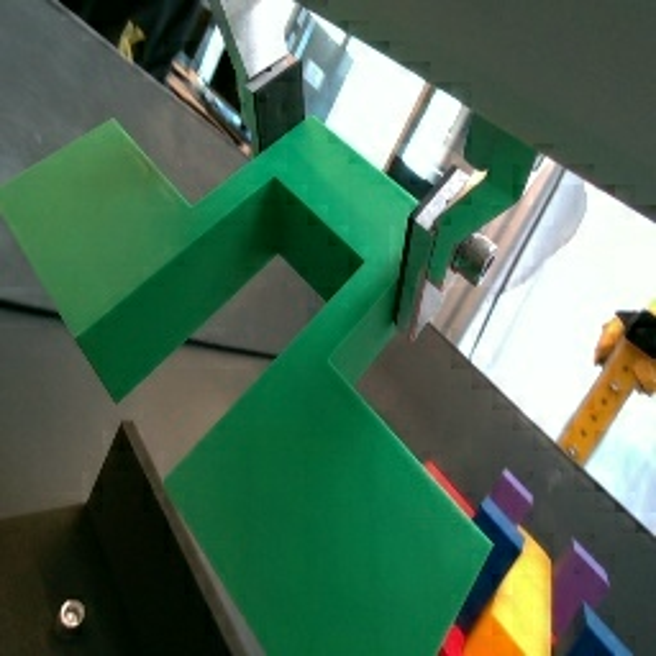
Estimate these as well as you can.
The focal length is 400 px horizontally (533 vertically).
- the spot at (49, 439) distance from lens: 0.232m
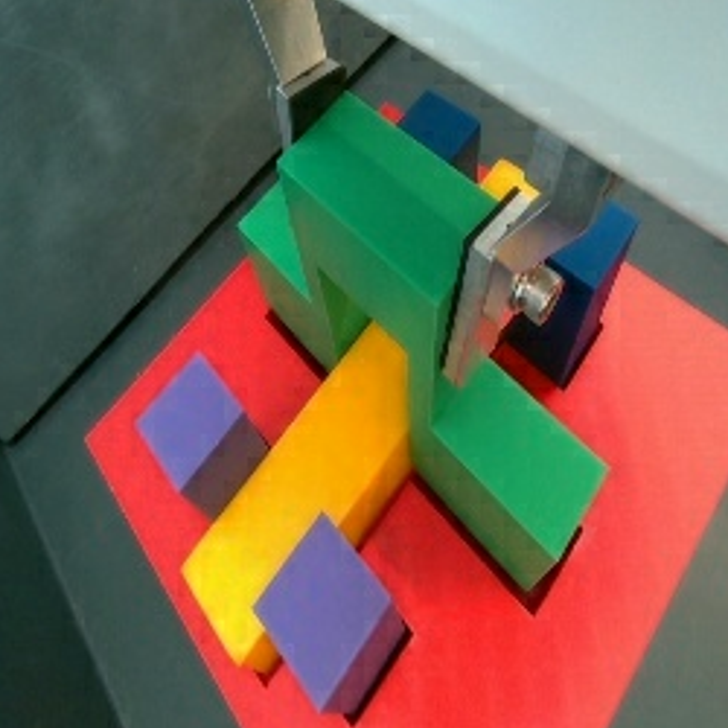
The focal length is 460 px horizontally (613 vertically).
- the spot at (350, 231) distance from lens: 0.131m
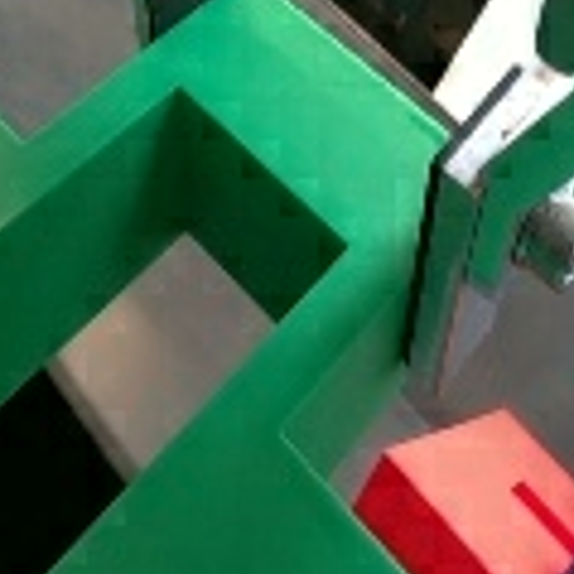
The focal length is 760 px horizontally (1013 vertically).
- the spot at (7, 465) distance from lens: 0.163m
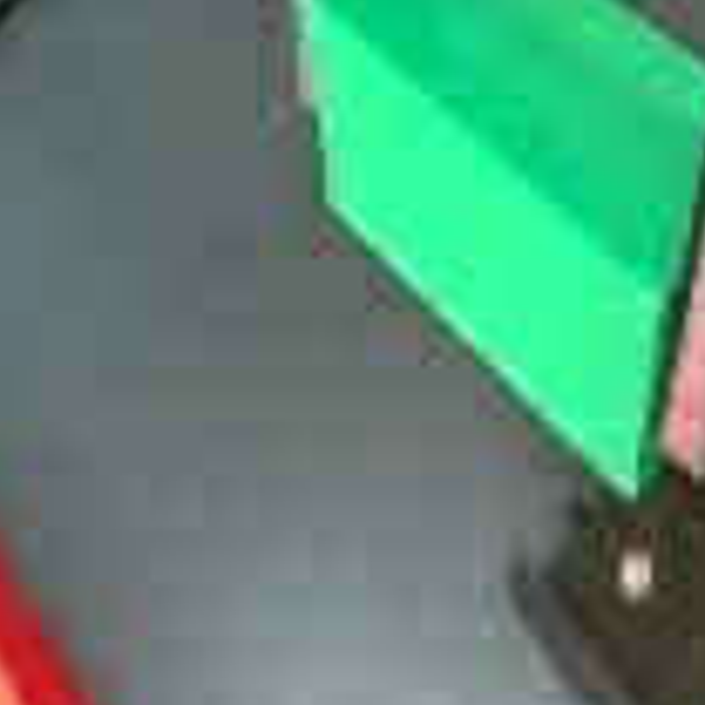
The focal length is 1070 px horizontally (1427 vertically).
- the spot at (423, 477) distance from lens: 0.359m
